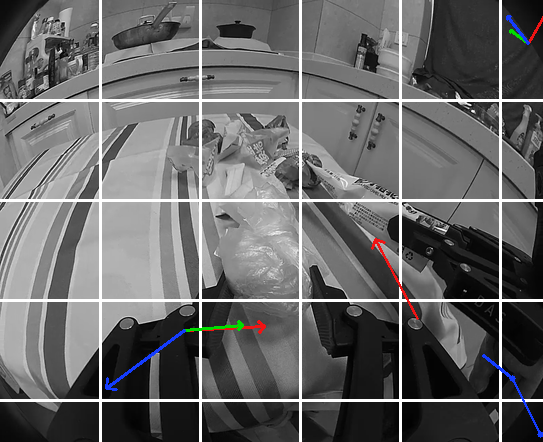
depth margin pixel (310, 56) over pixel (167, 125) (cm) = 36.1
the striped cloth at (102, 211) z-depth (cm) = 17.6
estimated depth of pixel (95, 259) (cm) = 13.4
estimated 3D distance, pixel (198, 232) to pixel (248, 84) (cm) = 71.1
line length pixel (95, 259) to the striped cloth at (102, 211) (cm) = 6.9
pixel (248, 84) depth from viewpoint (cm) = 66.4
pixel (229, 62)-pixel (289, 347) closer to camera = pixel (289, 347)
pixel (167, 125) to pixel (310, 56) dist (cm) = 77.1
